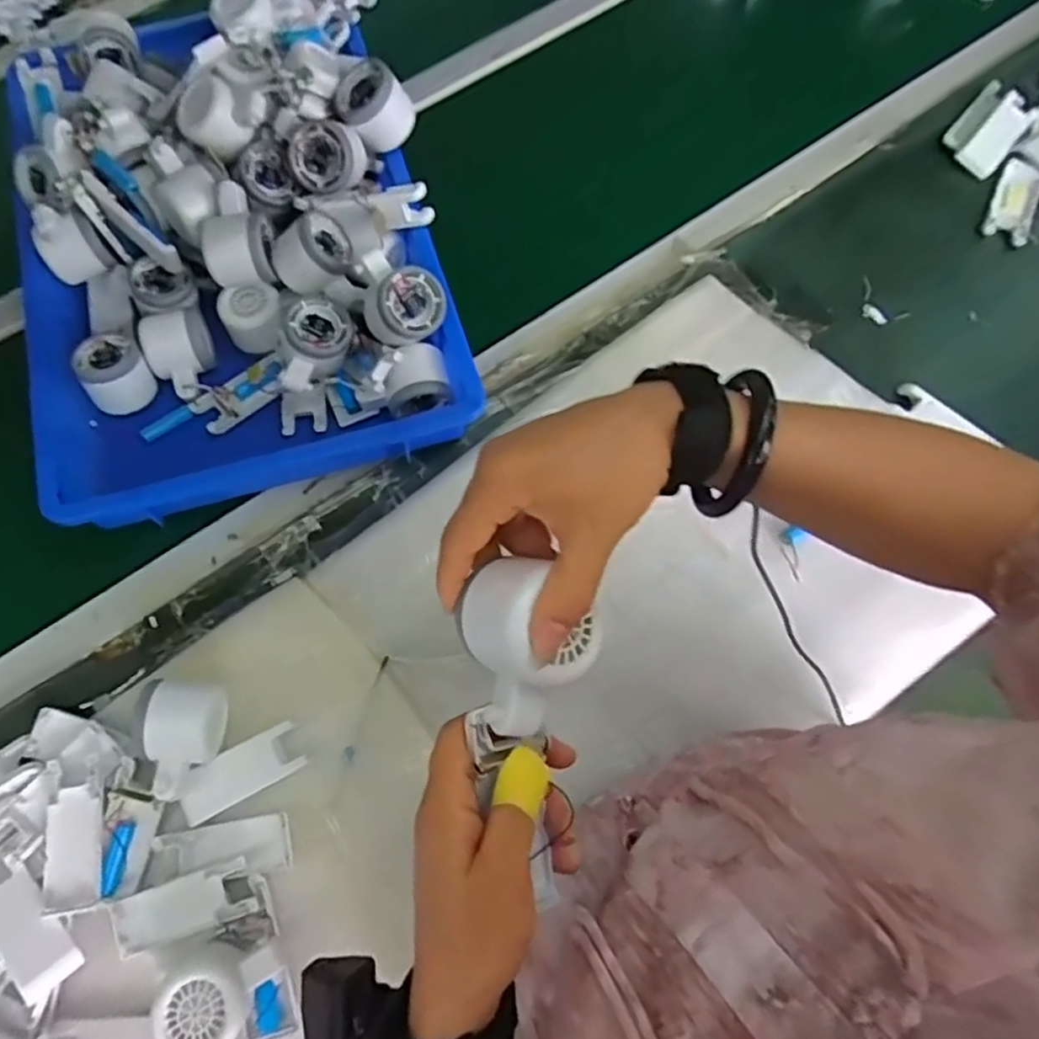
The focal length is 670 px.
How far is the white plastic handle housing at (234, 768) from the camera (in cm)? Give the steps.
Edges: (185, 820), (303, 755)
True span: about 10.2 cm
Apparent span = sqrt((303 - 185)^2 + (820 - 755)^2) = 135 px
Depth = focal length * true span / apparent span = 670 * 10.2 / 135 = 50.6 cm
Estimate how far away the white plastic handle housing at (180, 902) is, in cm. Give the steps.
Edges: (111, 927), (266, 885)
True span: about 11.5 cm
Apparent span = sqrt((266 - 111)^2 + (927 - 885)^2) = 161 px
Depth = focal length * true span / apparent span = 670 * 11.5 / 161 = 47.9 cm
